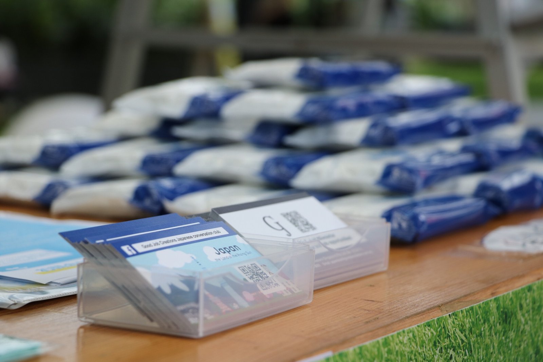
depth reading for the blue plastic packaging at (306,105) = 72 cm
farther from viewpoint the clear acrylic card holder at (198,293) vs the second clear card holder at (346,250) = The second clear card holder
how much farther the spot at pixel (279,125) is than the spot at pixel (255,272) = 29 cm
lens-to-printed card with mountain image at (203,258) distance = 46 cm
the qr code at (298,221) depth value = 53 cm
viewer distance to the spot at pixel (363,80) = 81 cm
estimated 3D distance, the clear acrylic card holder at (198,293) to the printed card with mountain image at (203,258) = 3 cm
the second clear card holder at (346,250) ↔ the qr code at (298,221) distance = 3 cm
